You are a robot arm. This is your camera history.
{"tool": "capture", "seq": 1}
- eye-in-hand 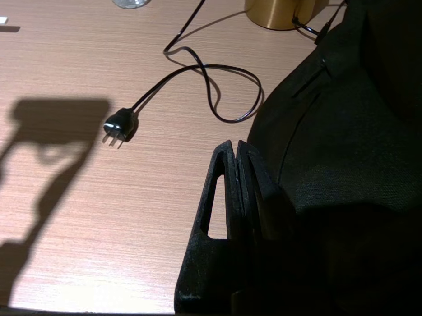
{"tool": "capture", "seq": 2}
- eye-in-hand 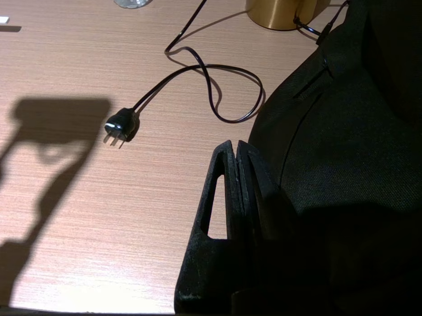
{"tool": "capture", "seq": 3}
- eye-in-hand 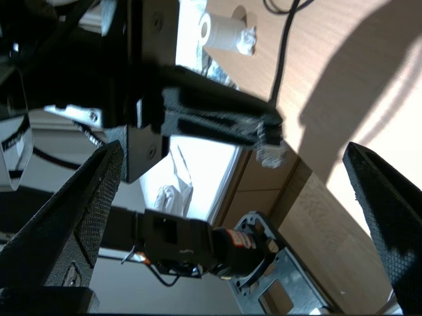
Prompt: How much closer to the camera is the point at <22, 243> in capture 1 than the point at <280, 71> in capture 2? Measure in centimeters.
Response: 11.6 cm

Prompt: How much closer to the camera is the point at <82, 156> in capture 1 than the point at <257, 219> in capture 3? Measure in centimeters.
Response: 19.3 cm

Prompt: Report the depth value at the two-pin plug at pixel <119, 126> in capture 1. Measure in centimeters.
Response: around 35.1 cm

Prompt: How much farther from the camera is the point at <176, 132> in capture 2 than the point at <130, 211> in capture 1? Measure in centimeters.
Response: 5.0 cm

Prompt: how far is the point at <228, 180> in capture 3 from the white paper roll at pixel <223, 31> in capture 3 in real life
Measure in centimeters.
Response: around 82.1 cm

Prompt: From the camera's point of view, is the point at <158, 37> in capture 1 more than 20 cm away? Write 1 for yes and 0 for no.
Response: 1

